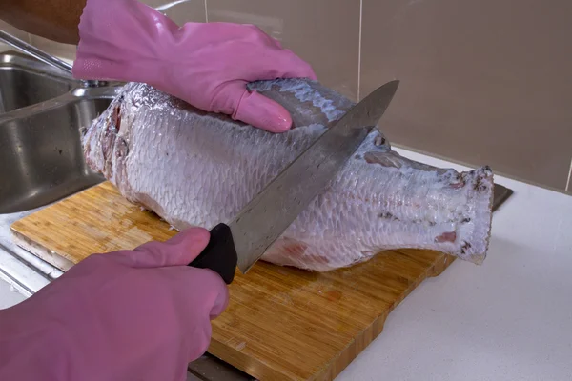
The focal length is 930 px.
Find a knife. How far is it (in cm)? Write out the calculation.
Location: (292, 190)
Endpoints: (212, 269), (398, 82)
Size in the image = sqrt((398 - 212)^2 + (269 - 82)^2) = 264 px
Actual size ≈ 24.0 cm
Distance = focal length * actual size / size in the image = 930 * 24.0 / 264 = 84.5 cm
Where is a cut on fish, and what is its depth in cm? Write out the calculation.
Location: (251, 156)
Endpoints: (82, 130), (491, 222)
Size in the image = sqrt((491 - 82)^2 + (222 - 130)^2) = 419 px
Actual size ≈ 41.1 cm
Distance = focal length * actual size / size in the image = 930 * 41.1 / 419 = 91.2 cm
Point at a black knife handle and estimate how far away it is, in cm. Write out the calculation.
Location: (219, 253)
Endpoints: (220, 224), (226, 283)
Size in the image = sqrt((226 - 220)^2 + (283 - 224)^2) = 59 px
Actual size ≈ 5.0 cm
Distance = focal length * actual size / size in the image = 930 * 5.0 / 59 = 78.8 cm
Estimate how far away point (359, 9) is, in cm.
120.9
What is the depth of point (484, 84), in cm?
113.4
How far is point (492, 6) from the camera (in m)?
1.080
